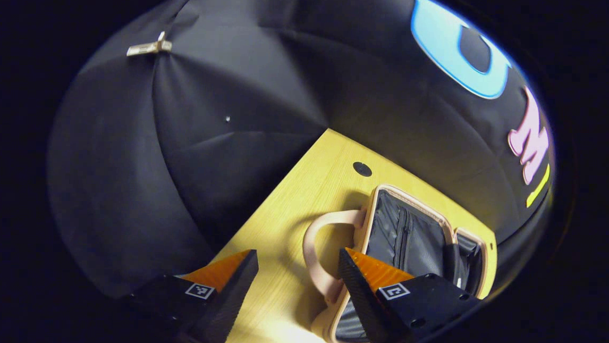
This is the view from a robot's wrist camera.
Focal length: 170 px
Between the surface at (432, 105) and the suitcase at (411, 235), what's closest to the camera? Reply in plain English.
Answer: The suitcase at (411, 235), I think.
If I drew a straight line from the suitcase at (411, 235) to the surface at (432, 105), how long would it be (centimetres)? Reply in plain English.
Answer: Close to 32 centimeters.
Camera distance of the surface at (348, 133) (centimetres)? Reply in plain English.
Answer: Somewhere near 50 centimeters.
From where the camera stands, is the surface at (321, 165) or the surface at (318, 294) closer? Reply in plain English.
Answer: The surface at (318, 294), I think.
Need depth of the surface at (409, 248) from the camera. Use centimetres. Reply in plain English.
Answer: The camera is 21 centimeters from the surface at (409, 248).
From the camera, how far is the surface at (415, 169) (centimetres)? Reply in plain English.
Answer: 47 centimeters from the camera.
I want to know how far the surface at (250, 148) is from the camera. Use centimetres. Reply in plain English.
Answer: It's roughly 46 centimeters from the lens.
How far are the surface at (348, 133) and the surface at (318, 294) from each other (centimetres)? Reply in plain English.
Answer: Best guess: 47 centimeters.
